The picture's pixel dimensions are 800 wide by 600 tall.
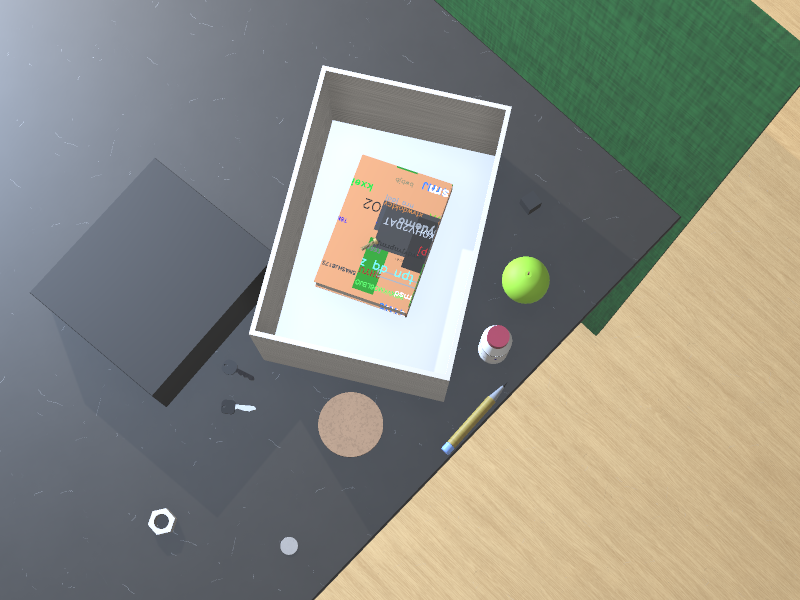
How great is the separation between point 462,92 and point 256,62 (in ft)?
1.03

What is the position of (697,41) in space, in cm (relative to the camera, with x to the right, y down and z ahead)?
(35.0, -30.5, 132.7)

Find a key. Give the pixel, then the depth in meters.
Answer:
(233, 407), 1.568 meters

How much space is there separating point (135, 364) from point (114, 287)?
0.11m

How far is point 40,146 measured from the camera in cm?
166.6

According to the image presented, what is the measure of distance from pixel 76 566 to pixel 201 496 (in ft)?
0.62

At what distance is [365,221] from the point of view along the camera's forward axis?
1608 mm

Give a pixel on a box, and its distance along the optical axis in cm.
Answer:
(157, 281), 151.6 cm

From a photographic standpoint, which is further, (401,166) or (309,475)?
(401,166)

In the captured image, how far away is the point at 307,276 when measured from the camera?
1.62 metres

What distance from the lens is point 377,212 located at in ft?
5.29

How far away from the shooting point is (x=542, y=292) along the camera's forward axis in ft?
5.14

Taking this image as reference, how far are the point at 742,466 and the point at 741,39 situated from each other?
1.39 metres

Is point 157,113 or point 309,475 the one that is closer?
point 309,475

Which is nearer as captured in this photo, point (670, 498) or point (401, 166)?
point (401, 166)

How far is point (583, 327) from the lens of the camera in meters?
2.51

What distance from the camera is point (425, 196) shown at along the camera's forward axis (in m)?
1.62

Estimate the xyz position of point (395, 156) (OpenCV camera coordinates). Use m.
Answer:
(-0.007, -0.212, 1.661)

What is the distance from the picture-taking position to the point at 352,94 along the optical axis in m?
1.57
